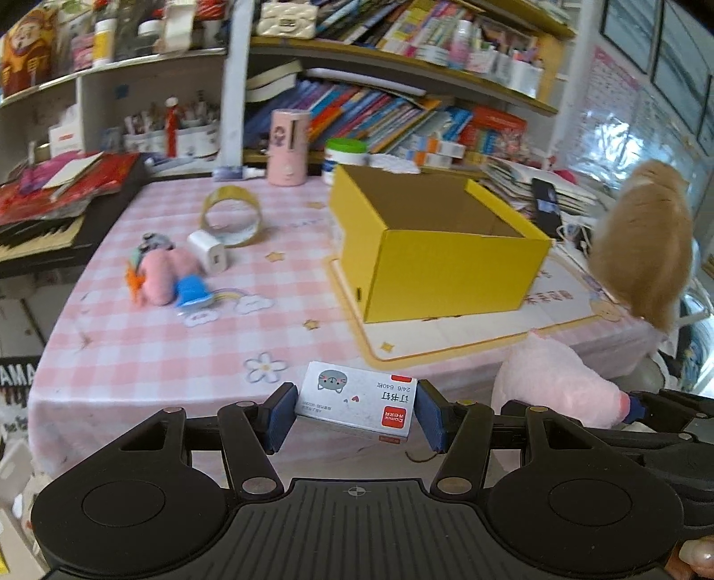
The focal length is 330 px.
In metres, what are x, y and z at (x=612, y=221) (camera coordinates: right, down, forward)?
(0.537, -0.185, 0.538)

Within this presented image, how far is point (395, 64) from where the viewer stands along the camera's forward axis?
68.7cm

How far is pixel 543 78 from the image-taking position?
722 mm

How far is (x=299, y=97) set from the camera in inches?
27.08

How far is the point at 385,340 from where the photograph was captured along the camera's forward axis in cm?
36.0

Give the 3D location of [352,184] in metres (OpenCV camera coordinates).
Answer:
(-0.008, -0.151, 0.386)

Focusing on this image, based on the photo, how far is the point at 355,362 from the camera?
33.0 centimetres

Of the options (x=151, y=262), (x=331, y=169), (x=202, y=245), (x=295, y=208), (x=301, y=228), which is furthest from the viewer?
(x=331, y=169)

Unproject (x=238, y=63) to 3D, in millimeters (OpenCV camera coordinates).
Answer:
(-251, -510, 522)

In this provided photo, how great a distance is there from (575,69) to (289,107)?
0.89m

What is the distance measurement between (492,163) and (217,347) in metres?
0.87

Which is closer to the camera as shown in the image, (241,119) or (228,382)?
(228,382)

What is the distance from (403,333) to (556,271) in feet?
1.35

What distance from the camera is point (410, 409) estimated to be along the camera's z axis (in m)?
0.13

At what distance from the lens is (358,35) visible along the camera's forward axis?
61.1 cm

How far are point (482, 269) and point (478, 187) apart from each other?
21.0cm

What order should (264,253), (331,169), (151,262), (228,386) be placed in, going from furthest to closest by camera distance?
1. (331,169)
2. (264,253)
3. (151,262)
4. (228,386)

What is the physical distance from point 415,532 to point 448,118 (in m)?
1.00

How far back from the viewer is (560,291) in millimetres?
523

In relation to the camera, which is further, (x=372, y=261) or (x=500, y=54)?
(x=500, y=54)

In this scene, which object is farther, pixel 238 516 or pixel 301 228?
pixel 301 228

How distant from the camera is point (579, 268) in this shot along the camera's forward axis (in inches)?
24.34

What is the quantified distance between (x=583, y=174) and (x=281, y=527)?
1.87 m
